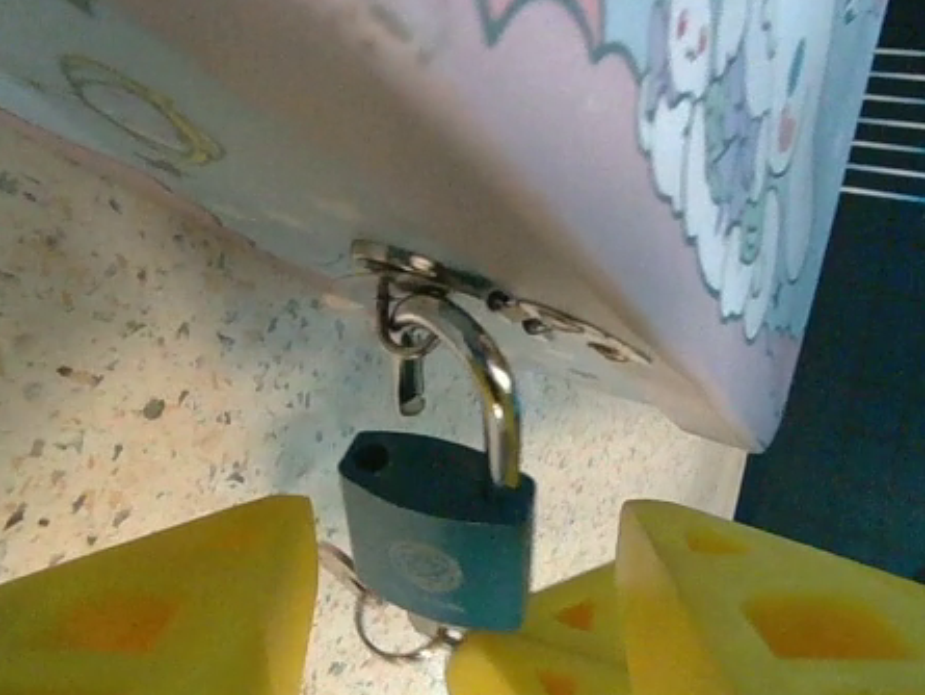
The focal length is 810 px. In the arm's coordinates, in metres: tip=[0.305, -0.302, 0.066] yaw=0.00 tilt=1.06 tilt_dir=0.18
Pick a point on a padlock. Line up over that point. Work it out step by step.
Padlock: at (439, 531)
Going straight down, the gripper lands at: (425, 524)
Error right in the picture: about 0.001 m
Error up in the picture: about -0.002 m
Picture right, in the arm's axes = (cos(yaw), sin(yaw)) = (cos(0.00), sin(0.00)) = (1.000, 0.000)
Picture up, in the arm's axes = (-sin(yaw), cos(yaw)) = (0.000, 1.000)
Move = error right * picture right + error up * picture up = 0.001 * (1.000, 0.000) + (-0.002) * (0.000, 1.000) = (0.001, -0.002) m
Goal = tip + move = (0.305, -0.302) + (0.001, -0.002) = (0.306, -0.304) m
Distance to move = sqrt(0.001^2 + (-0.002)^2) = 0.002 m
Lined up before moving (within 0.02 m)? 0.002 < 0.02, so yes
